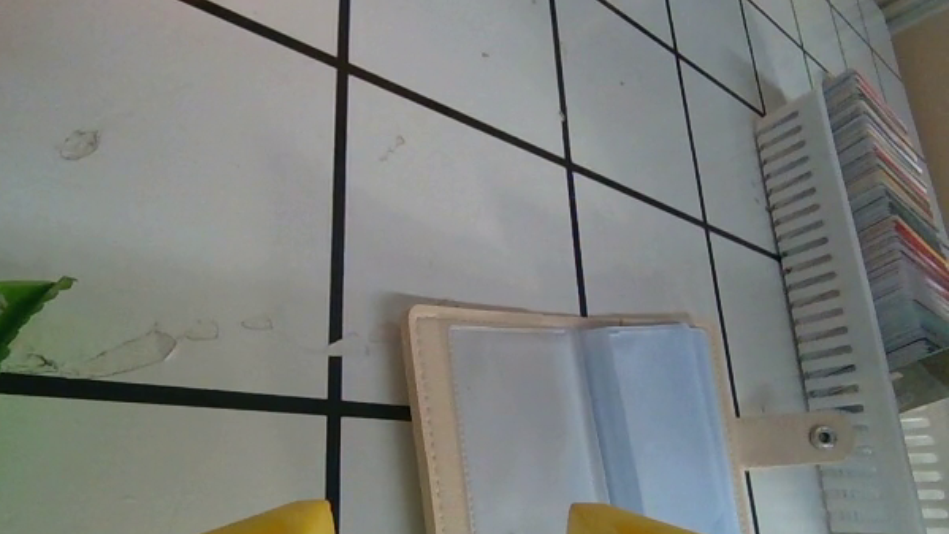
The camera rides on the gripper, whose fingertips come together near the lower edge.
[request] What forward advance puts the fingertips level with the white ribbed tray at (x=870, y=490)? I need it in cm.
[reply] 15.0 centimetres
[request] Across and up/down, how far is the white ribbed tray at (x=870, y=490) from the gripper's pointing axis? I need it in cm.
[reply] Right by 19.6 centimetres, down by 13.1 centimetres
